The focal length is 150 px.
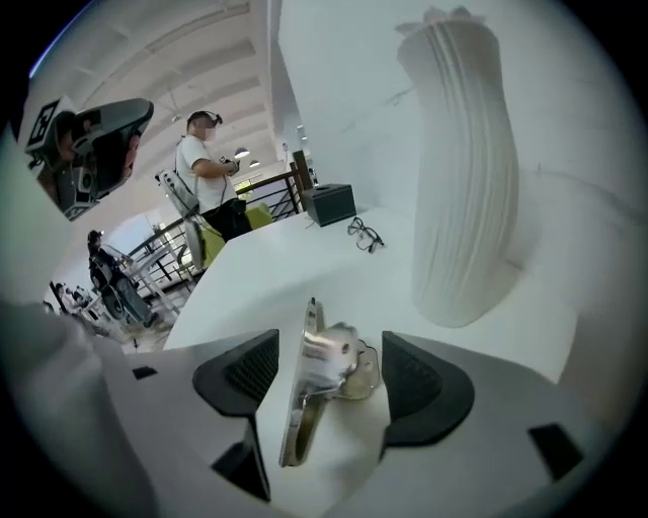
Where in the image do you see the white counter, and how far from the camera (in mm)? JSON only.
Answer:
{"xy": [285, 263], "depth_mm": 330}

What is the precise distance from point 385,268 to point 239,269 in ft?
1.132

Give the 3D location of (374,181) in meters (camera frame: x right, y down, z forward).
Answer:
(0.157, -0.253, 0.465)

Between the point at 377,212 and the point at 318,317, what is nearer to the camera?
the point at 318,317

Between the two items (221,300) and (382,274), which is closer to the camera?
(382,274)

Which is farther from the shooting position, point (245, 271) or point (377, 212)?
point (377, 212)

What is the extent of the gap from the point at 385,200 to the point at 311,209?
0.791ft

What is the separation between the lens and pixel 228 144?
3868mm

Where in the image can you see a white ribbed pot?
(461, 172)

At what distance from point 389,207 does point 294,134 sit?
184.19 inches

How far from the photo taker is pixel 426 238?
0.397ft

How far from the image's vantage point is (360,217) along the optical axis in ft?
1.476

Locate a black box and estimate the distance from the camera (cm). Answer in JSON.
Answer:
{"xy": [329, 202], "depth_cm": 42.8}

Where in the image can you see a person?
(208, 172)

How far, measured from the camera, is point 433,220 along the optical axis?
0.109 metres

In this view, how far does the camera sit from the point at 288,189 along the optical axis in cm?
216.8

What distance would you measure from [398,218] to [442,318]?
314 mm

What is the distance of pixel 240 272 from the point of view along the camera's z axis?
1.148 ft

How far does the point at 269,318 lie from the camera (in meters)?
0.209

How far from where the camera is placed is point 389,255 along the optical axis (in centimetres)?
26.3

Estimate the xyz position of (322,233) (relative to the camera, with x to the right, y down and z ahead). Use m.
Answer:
(-0.012, -0.068, 0.419)
